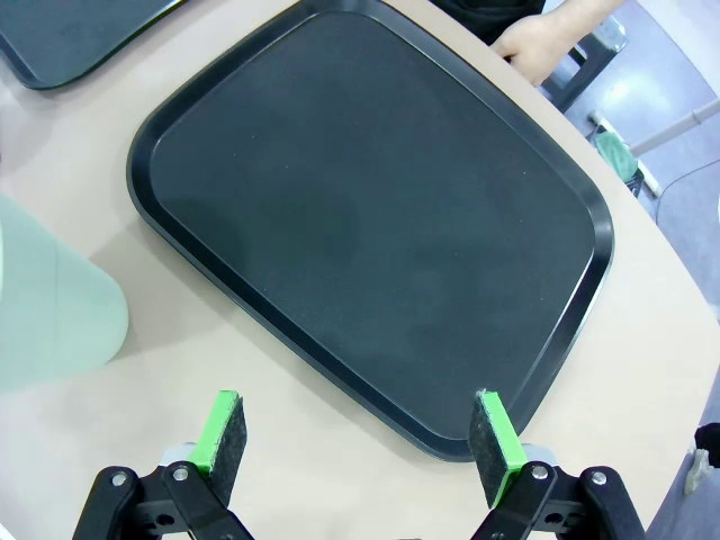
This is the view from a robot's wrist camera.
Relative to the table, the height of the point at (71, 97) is 0.0 centimeters.
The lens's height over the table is 26.1 centimeters.
